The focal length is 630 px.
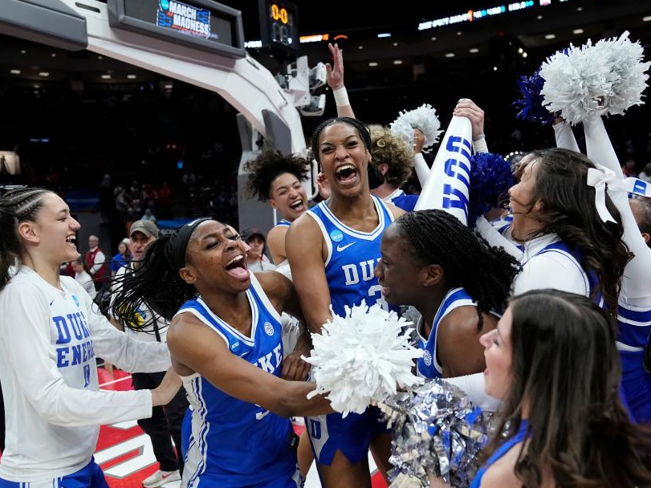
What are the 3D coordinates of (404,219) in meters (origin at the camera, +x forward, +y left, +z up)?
(1.94, -0.24, 0.08)

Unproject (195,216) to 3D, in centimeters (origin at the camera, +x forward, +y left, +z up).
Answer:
(1830, 377, 80)

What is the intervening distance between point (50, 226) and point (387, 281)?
4.49 feet

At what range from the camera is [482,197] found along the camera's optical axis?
2.51 meters

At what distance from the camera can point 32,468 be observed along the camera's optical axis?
2.19m

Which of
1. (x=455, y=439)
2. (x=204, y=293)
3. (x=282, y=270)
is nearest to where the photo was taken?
(x=455, y=439)

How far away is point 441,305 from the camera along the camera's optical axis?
181cm

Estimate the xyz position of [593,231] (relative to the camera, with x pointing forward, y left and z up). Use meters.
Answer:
(1.83, -0.79, 0.04)

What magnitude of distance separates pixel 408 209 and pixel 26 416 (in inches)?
79.2

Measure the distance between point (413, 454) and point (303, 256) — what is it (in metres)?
1.08

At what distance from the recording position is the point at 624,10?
61.4 ft

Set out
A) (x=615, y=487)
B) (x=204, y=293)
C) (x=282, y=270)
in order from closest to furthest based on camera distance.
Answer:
(x=615, y=487), (x=204, y=293), (x=282, y=270)

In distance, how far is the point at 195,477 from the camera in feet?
7.34

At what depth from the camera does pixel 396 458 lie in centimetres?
151

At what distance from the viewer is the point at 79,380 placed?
2.39 meters

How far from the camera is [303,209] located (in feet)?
13.9

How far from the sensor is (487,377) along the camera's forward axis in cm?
132

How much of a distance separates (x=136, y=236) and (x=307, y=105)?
4.09 meters

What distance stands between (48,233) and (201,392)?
86 cm

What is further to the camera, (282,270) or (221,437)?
(282,270)

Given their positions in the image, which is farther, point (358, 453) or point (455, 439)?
point (358, 453)

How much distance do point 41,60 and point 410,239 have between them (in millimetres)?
22726

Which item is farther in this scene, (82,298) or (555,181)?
(82,298)
